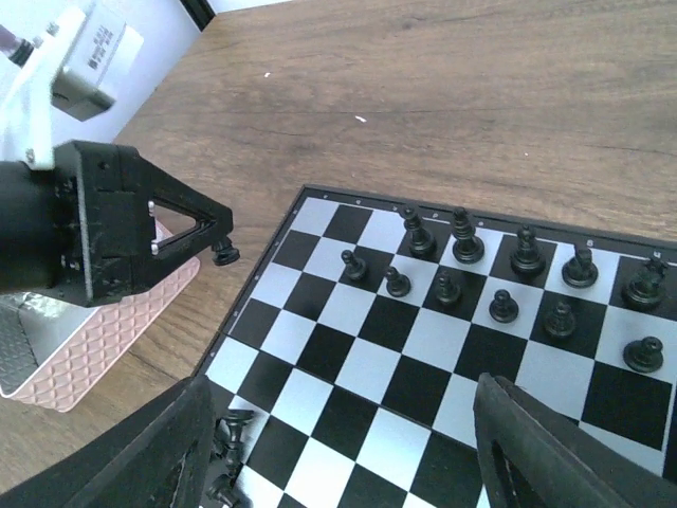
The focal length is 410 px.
What's the camera depth reading for point 17,254, in centimetres? Digits only.
=> 15.8
Point 355,368 further away than point 233,279? Write 1 for yes and 0 for no.
=> 0
what depth is point 415,380 at
In centimetres, please. Digits only.
=> 23.5
18 cm — is point 54,327 closer than that to the camera? Write 1 for yes and 0 for no.
=> 0
Find the distance between point 190,211 and the camera. In centimetres, please. Digits only.
=> 23.2
Where along the depth axis is point 245,441, counting from the camera, in centimetres? Digits only.
=> 25.4
How long would a straight line from point 245,441 to point 17,254 be, in centimetres? Digits only.
=> 16.5
